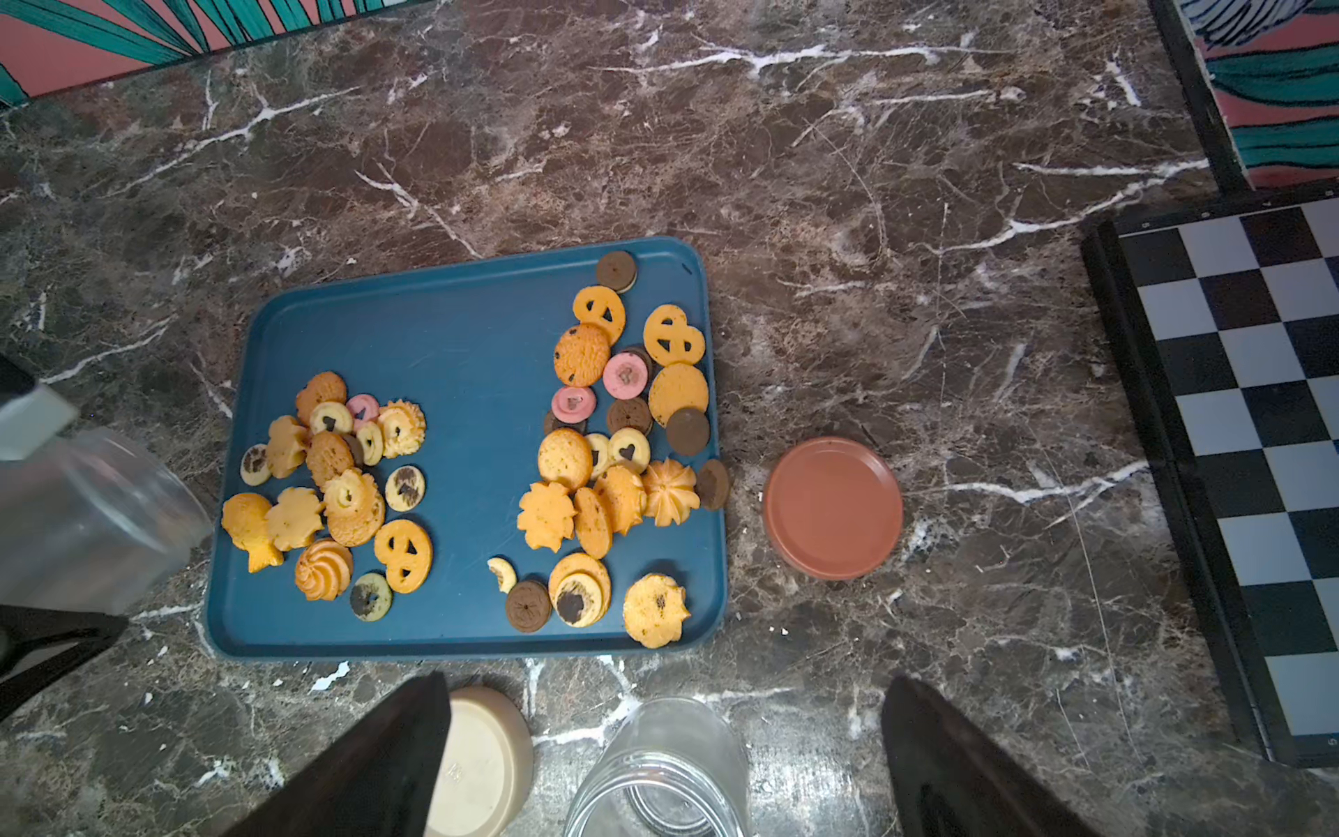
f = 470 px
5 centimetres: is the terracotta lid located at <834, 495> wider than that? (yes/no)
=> Yes.
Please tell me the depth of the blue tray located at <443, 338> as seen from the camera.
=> Depth: 37.0 centimetres.
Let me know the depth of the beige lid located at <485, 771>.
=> Roughly 28.7 centimetres.
